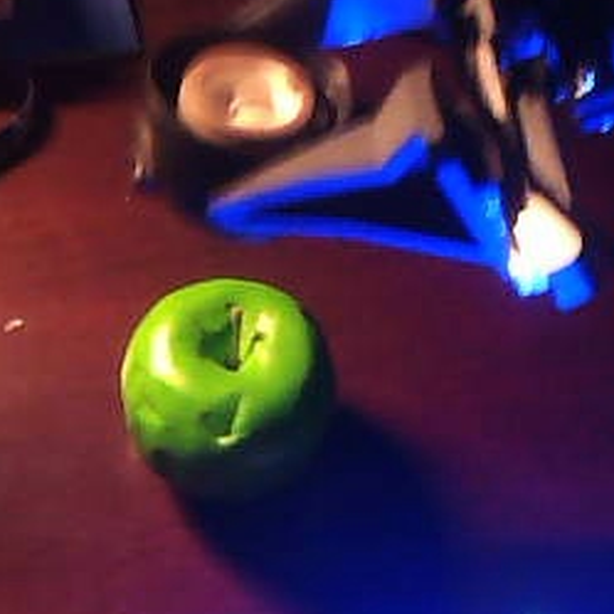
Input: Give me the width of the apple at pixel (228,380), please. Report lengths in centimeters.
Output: Something like 7.6 centimeters.
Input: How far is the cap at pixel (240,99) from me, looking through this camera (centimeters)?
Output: 32.8 centimeters.
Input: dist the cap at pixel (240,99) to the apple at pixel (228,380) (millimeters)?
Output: Somewhere around 113 millimeters.
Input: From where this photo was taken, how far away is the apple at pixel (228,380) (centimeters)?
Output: 39.5 centimeters.
